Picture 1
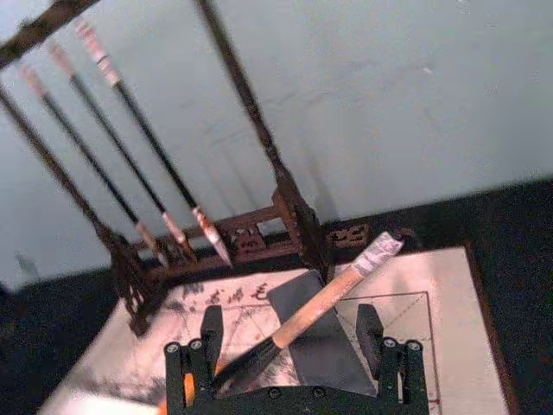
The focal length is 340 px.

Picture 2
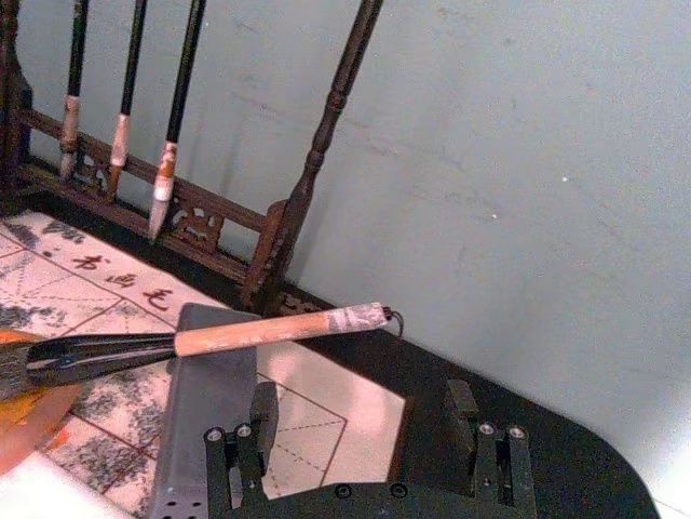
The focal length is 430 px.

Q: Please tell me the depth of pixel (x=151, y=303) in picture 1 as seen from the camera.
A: About 18.1 inches from the camera.
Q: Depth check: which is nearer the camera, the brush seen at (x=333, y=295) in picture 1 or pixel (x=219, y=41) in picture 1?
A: That would be the brush seen at (x=333, y=295) in picture 1.
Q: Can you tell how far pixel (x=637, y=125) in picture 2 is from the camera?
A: It's about 12.9 inches away.
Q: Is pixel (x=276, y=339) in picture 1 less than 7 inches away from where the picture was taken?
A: No
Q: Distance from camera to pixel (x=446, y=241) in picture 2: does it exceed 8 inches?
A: Yes
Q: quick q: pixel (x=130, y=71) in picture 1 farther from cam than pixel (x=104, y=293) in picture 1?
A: No
